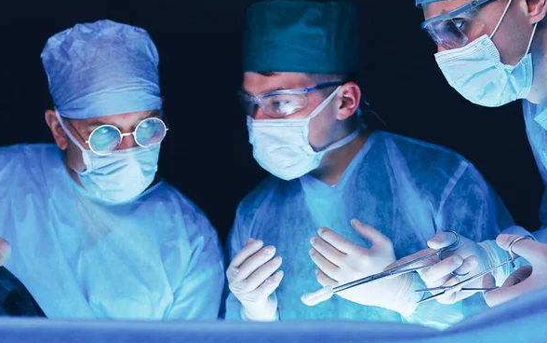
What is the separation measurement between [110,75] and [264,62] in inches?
21.1

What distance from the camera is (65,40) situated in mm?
2299

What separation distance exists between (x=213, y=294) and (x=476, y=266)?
933 mm

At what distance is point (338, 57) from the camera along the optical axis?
231 cm

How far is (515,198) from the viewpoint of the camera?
2548 millimetres

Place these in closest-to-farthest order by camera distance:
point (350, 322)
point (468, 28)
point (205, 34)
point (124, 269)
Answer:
point (350, 322) → point (468, 28) → point (124, 269) → point (205, 34)

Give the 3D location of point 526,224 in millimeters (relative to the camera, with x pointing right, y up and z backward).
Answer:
(980, -204, -2528)

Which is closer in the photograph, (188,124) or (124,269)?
(124,269)

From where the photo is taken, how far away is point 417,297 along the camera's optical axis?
198cm

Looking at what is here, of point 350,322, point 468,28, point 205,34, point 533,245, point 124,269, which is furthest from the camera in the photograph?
point 205,34

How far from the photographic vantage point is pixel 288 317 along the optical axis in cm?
222

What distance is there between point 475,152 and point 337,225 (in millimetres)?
688

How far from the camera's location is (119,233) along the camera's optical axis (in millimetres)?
2323

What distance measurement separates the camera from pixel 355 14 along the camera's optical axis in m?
2.38

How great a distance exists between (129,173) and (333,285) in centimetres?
81

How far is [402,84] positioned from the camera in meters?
2.60

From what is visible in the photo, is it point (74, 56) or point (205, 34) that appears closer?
point (74, 56)

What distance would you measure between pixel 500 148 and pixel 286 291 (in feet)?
3.32

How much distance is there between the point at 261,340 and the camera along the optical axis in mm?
789

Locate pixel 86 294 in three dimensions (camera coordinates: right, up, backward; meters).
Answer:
(-0.64, -0.42, -2.24)

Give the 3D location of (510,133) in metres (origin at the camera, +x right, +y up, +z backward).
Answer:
(0.91, 0.15, -2.52)

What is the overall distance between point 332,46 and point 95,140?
2.90 ft

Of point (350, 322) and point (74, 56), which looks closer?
point (350, 322)
